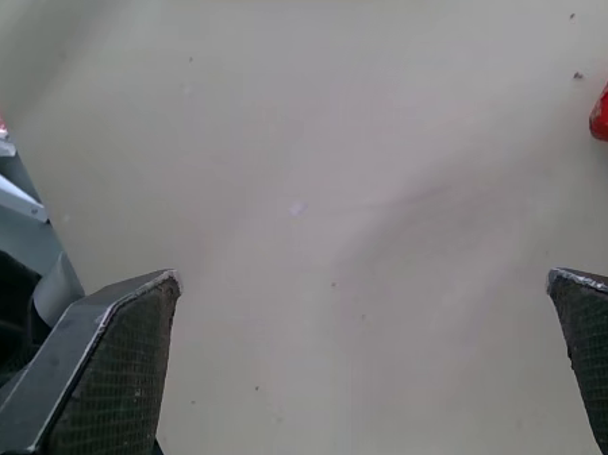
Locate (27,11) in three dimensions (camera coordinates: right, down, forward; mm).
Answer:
(-186, -145, 368)

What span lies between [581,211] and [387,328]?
69mm

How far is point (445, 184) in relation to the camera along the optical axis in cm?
18.1

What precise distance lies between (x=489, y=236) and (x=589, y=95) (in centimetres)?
5.7

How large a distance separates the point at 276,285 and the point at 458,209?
0.07 meters

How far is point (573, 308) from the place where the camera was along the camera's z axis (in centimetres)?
9.1

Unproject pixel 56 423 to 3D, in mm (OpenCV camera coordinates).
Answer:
(-27, 21, 57)

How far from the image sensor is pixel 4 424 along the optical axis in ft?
0.19

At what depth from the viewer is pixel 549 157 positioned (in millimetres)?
168

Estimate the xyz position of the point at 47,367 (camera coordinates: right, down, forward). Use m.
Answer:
(-0.031, 0.017, 0.064)

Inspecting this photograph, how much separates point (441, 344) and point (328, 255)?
0.05 meters

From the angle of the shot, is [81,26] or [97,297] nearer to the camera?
[97,297]

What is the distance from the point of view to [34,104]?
12.51 inches

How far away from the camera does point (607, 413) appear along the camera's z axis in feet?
0.26

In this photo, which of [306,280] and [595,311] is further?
[306,280]

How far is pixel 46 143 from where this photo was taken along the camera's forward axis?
0.968 ft

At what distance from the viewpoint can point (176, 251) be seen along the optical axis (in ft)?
0.72

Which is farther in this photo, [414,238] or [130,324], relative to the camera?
[414,238]

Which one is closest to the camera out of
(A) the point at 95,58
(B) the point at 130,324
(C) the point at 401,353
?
(B) the point at 130,324

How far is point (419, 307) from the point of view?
0.547 feet

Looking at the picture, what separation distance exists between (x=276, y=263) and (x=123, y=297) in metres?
0.12

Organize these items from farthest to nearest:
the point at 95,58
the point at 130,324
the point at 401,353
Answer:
the point at 95,58
the point at 401,353
the point at 130,324

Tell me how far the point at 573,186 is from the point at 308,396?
10.5 cm
